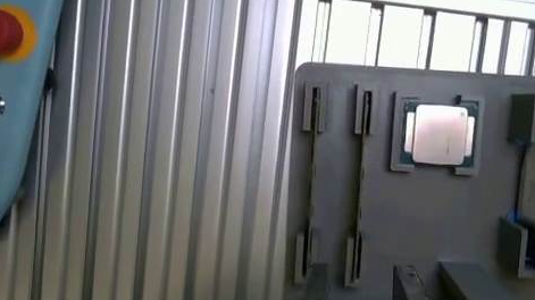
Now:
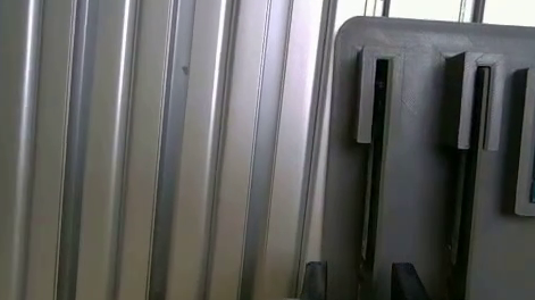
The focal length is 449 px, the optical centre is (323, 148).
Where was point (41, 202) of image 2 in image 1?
[133, 168]
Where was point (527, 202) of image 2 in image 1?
[398, 163]
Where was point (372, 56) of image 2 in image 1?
[310, 87]
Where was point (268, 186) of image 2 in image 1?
[259, 158]
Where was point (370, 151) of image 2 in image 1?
[311, 135]
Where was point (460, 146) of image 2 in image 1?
[356, 132]
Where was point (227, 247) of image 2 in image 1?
[237, 192]
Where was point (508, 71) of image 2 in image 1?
[388, 92]
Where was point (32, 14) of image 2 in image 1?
[129, 63]
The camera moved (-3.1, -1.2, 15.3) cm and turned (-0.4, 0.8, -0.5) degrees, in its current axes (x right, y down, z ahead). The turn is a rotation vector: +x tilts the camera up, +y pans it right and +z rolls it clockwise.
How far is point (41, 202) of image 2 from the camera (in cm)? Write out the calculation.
Same point in image 1: (133, 168)
Lens distortion: small
Corrected for the turn = (133, 168) rotated by (0.4, -0.8, 0.5) degrees = (125, 163)
Parallax in x = 125 - 41 = 84 px
Pixels from centre = 125 - 323 = -198 px
Depth = (focal length * move right - pixels from centre * move ahead) / parallax = (449 * (-3.1) - (-198) * 15.3) / 84 = (-1391.9 - (-3029.4)) / 84 = 1637.5 / 84 = 19.5 cm
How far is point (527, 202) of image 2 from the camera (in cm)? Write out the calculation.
Same point in image 1: (398, 163)
Lens distortion: small
Corrected for the turn = (398, 163) rotated by (0.4, -0.8, 0.5) degrees = (391, 160)
Parallax in x = 391 - 527 = -136 px
Pixels from centre = 391 - 323 = 68 px
Depth = (focal length * move right - pixels from centre * move ahead) / parallax = (449 * (-3.1) - 68 * 15.3) / (-136) = (-1391.9 - 1040.4) / (-136) = -2432.3 / (-136) = 17.9 cm
